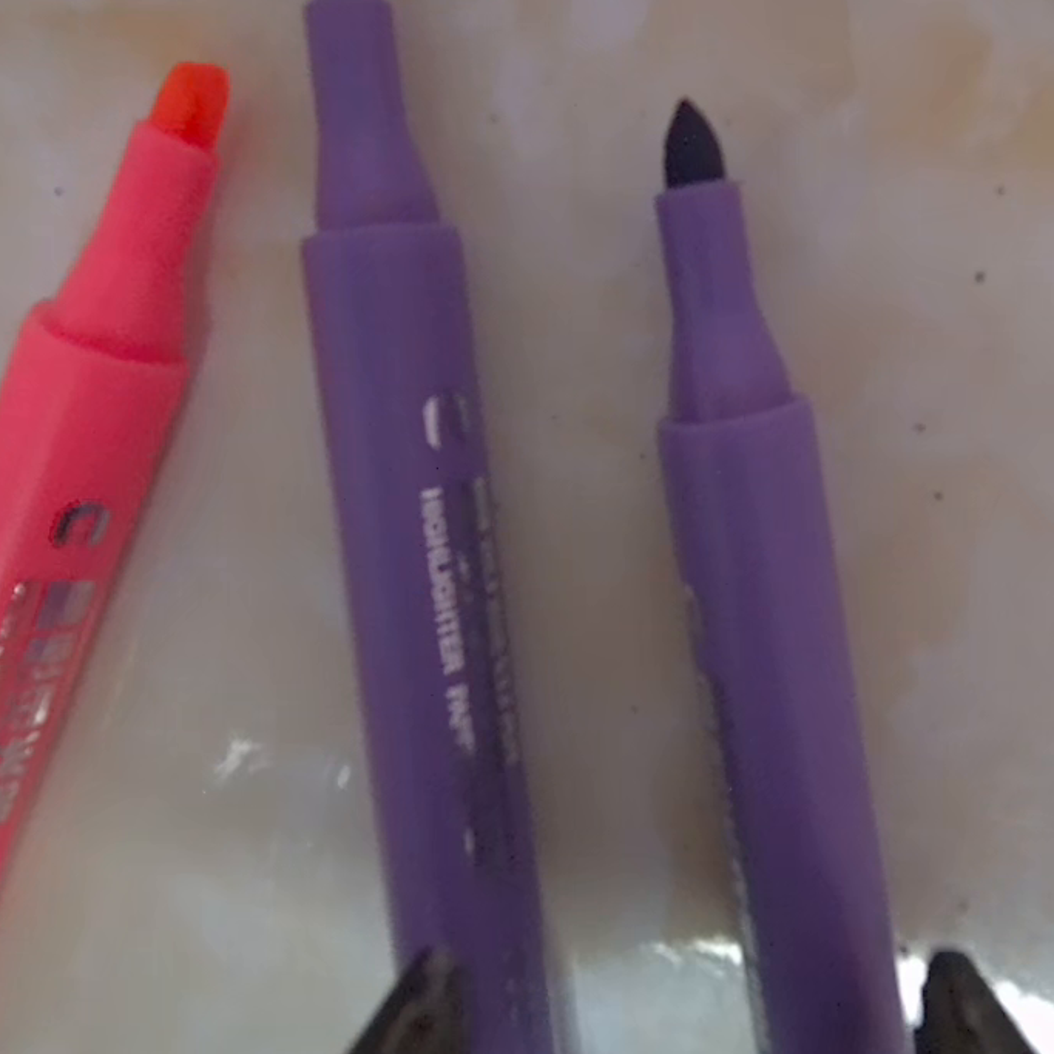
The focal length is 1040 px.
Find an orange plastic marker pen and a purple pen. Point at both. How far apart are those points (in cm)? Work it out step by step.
Orange plastic marker pen: pixel (77, 431), depth ≈ 9.9 cm
Purple pen: pixel (406, 482), depth ≈ 9.6 cm
Gap in the image plane ≈ 3.2 cm
Depth gap = 9.9 - 9.6 = 0.3 cm
Distance = sqrt(gap in the image plane^2 + depth gap^2) = sqrt(3.2^2 + 0.3^2) = 3.2 cm
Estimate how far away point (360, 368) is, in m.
0.095
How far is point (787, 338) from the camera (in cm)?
10.4
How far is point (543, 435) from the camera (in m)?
0.107
